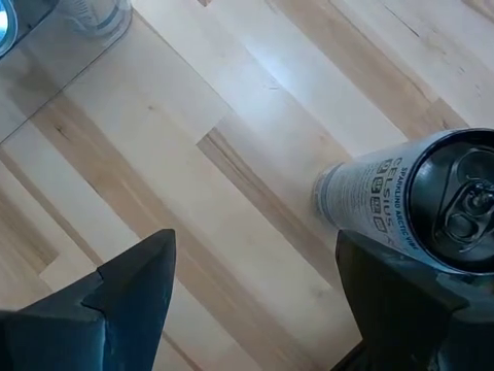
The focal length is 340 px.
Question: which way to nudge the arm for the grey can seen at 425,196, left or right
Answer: right

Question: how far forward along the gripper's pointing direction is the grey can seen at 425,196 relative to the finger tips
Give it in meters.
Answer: 0.021

